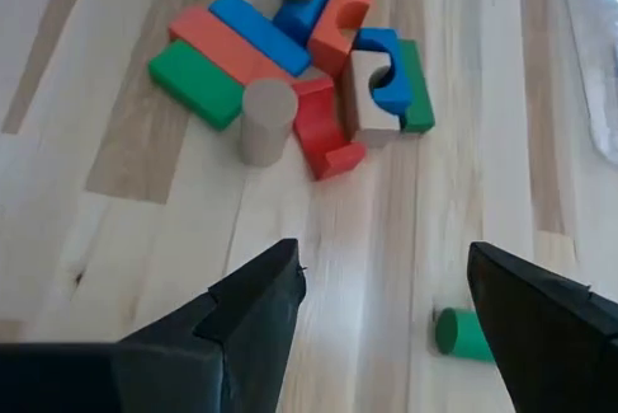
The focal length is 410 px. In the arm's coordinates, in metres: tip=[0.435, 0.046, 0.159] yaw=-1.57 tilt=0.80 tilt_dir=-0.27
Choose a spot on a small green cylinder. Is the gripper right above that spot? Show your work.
Small green cylinder: pixel (461, 334)
Going straight down, the gripper lands at: (298, 315)
Offset right in the image ≈ 0.099 m
Offset up in the image ≈ -0.010 m
Image right, in the arm's axes = (cos(yaw), sin(yaw)) = (cos(-1.57), sin(-1.57)) = (0.001, -1.000)
Image up, in the arm's axes = (-sin(yaw), cos(yaw)) = (1.000, 0.001)
Move = offset right × image right + offset up × image up = 0.099 × (0.001, -1.000) + (-0.010) × (1.000, 0.001) = (-0.010, -0.099) m
Target = tip + move = (0.435, 0.046) + (-0.010, -0.099) = (0.425, -0.053) m
Distance to move = √((-0.010)² + (-0.099)²) = 0.100 m
Lined up (within 0.02 m)? 0.100 ≥ 0.02, so no
